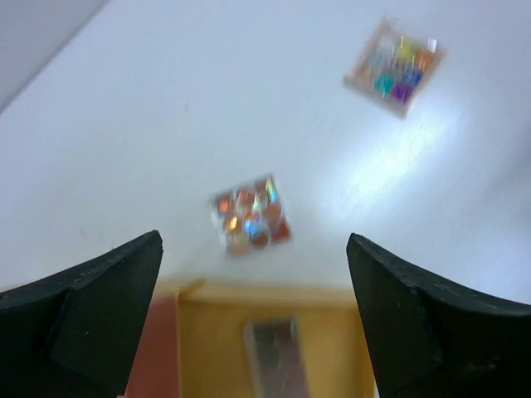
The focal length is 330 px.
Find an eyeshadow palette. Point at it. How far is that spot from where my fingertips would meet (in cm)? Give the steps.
Where the fingertips would meet: at (253, 240), depth ≈ 14.9 cm
Eyeshadow palette: at (395, 65), depth ≈ 31.3 cm
Ahead = object depth − fingertip depth = 31.3 − 14.9 = 16.4 cm
Right of the fingertips ≈ 13.0 cm
Down from the fingertips ≈ -14.8 cm
Total distance = √(ahead² + right² + down²) = √(16.4² + 13.0² + (-14.8)²) = 25.6 cm
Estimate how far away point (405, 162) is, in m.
0.307
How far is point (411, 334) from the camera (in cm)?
8.5
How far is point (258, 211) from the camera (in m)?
0.320
